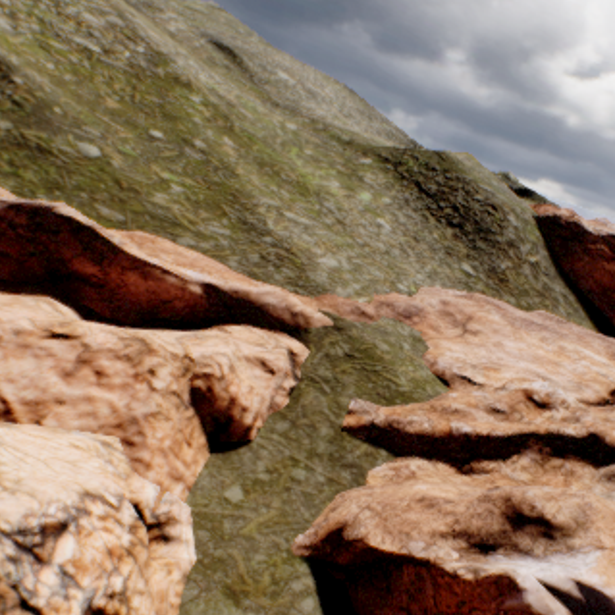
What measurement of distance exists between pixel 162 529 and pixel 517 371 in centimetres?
2119

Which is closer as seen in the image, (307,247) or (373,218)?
(307,247)

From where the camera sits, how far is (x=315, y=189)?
47400mm

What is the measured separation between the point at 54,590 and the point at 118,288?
1611 centimetres

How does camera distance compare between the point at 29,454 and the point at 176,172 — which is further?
the point at 176,172

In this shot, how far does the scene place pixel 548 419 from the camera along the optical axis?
2752 cm

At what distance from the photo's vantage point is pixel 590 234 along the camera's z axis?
5739 centimetres

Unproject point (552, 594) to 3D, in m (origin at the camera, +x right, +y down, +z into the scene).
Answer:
(6.86, 8.09, 15.70)

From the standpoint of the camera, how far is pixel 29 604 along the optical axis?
41.6 feet

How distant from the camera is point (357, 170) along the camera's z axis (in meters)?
55.6

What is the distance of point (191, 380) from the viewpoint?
78.3 ft

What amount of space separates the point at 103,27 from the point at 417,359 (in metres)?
36.7

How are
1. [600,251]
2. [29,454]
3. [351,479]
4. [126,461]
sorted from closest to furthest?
[29,454] < [126,461] < [351,479] < [600,251]

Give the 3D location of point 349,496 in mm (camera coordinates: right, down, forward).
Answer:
(1678, 7205, 23019)

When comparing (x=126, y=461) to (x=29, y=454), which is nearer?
(x=29, y=454)

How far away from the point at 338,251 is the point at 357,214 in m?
8.27

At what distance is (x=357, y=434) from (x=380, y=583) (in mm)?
7898

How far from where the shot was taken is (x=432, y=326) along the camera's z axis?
37.0 m

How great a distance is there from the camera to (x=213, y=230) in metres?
36.2

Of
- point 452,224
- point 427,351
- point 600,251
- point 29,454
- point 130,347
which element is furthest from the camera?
point 600,251

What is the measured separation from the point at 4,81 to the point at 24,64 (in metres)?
3.23

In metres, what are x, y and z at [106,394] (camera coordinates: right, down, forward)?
(-6.27, 2.93, 21.62)

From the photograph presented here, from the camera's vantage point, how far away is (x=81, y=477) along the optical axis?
54.1ft
